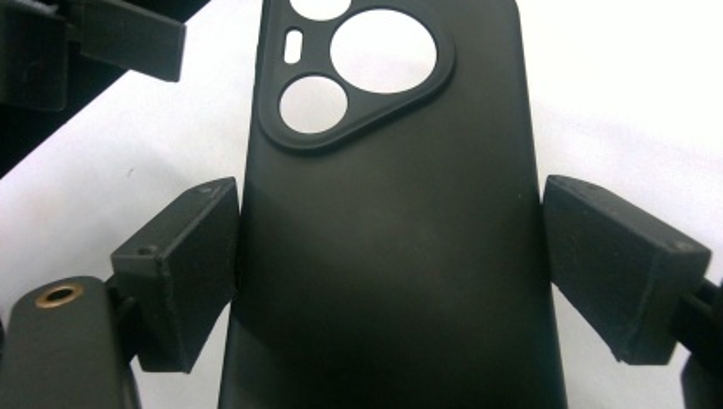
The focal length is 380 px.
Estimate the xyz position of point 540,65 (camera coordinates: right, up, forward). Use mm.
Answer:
(108, 84, 228)

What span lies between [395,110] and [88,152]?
1.165 feet

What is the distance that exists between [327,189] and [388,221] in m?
0.018

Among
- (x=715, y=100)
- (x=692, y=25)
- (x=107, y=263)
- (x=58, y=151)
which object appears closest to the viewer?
(x=715, y=100)

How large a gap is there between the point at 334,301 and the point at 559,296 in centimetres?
11.2

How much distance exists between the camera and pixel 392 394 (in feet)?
0.284

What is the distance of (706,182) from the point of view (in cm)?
16.2

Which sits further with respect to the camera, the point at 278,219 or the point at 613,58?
the point at 613,58

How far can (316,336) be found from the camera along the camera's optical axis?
0.091m

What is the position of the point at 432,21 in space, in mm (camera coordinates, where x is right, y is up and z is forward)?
(22, 56, 115)

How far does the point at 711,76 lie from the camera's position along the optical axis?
188 mm

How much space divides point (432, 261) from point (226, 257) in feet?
0.162

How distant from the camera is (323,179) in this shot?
0.100m

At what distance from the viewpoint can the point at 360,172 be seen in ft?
0.328

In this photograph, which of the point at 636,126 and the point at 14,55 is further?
the point at 636,126

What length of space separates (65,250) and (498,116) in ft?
1.056

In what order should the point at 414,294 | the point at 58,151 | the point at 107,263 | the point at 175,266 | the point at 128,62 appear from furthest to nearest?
1. the point at 58,151
2. the point at 107,263
3. the point at 128,62
4. the point at 414,294
5. the point at 175,266

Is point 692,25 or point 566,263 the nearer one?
point 566,263

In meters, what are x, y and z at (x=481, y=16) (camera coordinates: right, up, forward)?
(0.037, 0.058, 0.117)

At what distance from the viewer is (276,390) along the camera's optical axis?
0.089 metres

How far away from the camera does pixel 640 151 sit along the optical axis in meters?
0.179

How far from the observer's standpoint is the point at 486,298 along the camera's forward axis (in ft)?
0.296

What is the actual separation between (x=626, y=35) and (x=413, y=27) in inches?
5.51
